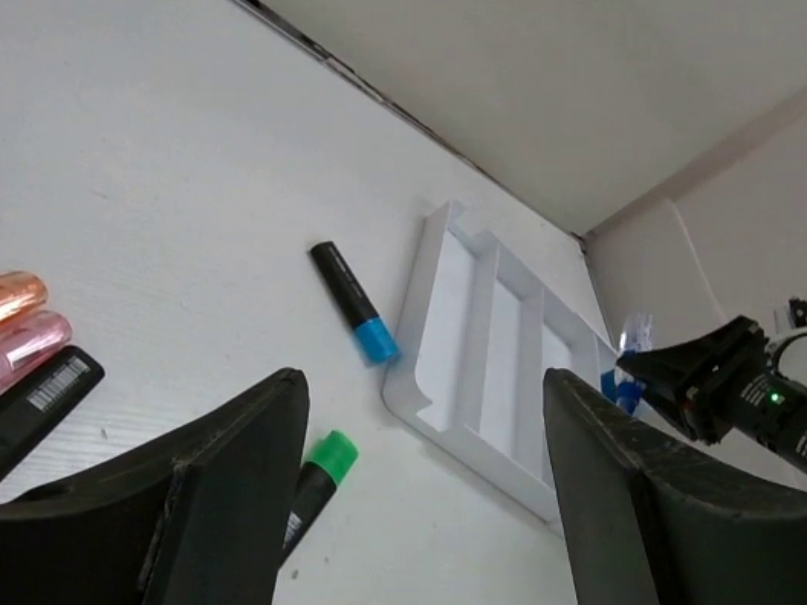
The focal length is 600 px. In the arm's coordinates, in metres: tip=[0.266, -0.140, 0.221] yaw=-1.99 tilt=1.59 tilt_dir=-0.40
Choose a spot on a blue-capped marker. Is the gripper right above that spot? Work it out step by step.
Blue-capped marker: pixel (379, 347)
Spot straight below the gripper: (79, 574)
Gap right in the image ≈ 0.144 m
Gap up in the image ≈ 0.199 m
Image right, in the arm's axes = (cos(yaw), sin(yaw)) = (cos(-1.99), sin(-1.99)) = (-0.407, -0.913)
Image up, in the arm's axes = (-sin(yaw), cos(yaw)) = (0.913, -0.407)
Move = gap right × image right + gap up × image up = 0.144 × (-0.407, -0.913) + 0.199 × (0.913, -0.407) = (0.123, -0.212) m
Target = tip + move = (0.266, -0.140) + (0.123, -0.212) = (0.389, -0.352) m
Length of the move = √(0.123² + (-0.212)²) = 0.245 m
Lined up (within 0.02 m)? 0.245 ≥ 0.02, so no
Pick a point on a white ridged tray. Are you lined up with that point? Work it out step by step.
White ridged tray: pixel (482, 329)
Spot straight below the gripper: (79, 574)
Gap right in the image ≈ 0.261 m
Gap up in the image ≈ 0.282 m
Image right, in the arm's axes = (cos(yaw), sin(yaw)) = (cos(-1.99), sin(-1.99)) = (-0.407, -0.913)
Image up, in the arm's axes = (-sin(yaw), cos(yaw)) = (0.913, -0.407)
Move = gap right × image right + gap up × image up = 0.261 × (-0.407, -0.913) + 0.282 × (0.913, -0.407) = (0.151, -0.353) m
Target = tip + move = (0.266, -0.140) + (0.151, -0.353) = (0.417, -0.493) m
Length of the move = √(0.151² + (-0.353)²) = 0.384 m
Lined up (within 0.02 m)? 0.384 ≥ 0.02, so no
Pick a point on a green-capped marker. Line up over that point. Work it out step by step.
Green-capped marker: pixel (329, 462)
Spot straight below the gripper: (79, 574)
Gap right in the image ≈ 0.113 m
Gap up in the image ≈ 0.091 m
Image right, in the arm's axes = (cos(yaw), sin(yaw)) = (cos(-1.99), sin(-1.99)) = (-0.407, -0.913)
Image up, in the arm's axes = (-sin(yaw), cos(yaw)) = (0.913, -0.407)
Move = gap right × image right + gap up × image up = 0.113 × (-0.407, -0.913) + 0.091 × (0.913, -0.407) = (0.037, -0.140) m
Target = tip + move = (0.266, -0.140) + (0.037, -0.140) = (0.303, -0.280) m
Length of the move = √(0.037² + (-0.140)²) = 0.145 m
Already lined up (within 0.02 m)? 0.145 ≥ 0.02, so no
